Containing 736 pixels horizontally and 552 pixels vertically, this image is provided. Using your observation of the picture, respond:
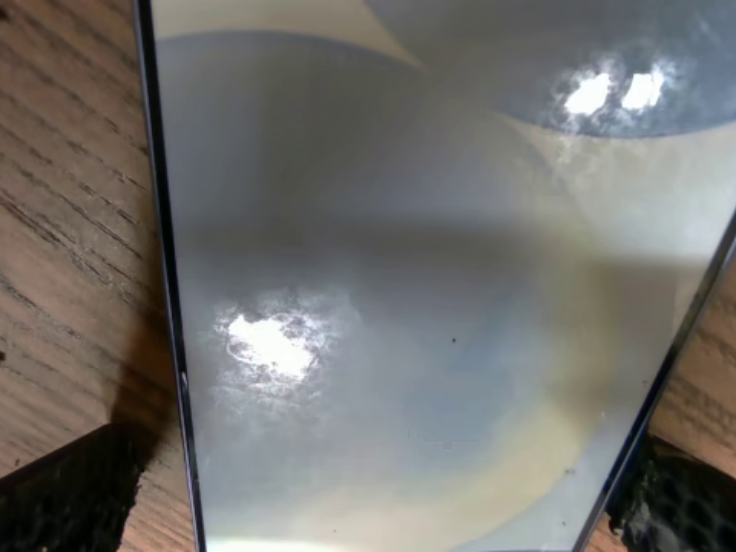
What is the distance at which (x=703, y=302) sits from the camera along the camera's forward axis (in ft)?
0.252

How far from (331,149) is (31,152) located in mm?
42

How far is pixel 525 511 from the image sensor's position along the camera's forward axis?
9.6cm

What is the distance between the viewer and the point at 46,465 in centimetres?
7.5

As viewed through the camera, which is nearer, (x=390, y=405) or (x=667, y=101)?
(x=667, y=101)

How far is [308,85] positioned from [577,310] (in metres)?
0.051

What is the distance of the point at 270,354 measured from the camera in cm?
8.3

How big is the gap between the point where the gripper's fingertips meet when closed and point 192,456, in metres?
0.035

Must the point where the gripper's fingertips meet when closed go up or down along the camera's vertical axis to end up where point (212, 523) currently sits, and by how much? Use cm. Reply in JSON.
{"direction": "down", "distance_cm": 1.8}

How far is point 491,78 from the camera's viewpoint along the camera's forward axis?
6.1 centimetres

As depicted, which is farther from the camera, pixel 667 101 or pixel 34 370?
pixel 34 370

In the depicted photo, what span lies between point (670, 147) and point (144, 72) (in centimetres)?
6.9

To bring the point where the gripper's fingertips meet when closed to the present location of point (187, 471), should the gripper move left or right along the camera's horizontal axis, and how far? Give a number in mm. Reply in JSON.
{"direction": "left", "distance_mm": 37}

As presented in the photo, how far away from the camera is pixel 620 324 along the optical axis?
0.255 feet

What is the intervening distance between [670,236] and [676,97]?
2.0cm

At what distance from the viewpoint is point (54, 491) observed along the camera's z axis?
7.3cm

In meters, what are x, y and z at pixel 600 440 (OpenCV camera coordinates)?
(0.042, 0.030, 0.089)

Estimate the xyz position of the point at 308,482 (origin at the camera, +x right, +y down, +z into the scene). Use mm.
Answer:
(-11, 40, 96)

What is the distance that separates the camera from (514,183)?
0.221ft

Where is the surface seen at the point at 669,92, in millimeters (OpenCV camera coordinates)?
(38, -23, 61)

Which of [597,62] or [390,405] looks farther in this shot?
[390,405]

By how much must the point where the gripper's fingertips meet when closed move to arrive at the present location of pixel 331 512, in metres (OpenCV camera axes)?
(-0.009, 0.013, 0.004)

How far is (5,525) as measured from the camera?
2.55 inches

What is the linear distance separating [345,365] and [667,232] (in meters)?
0.053

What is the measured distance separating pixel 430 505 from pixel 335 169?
6.8 centimetres
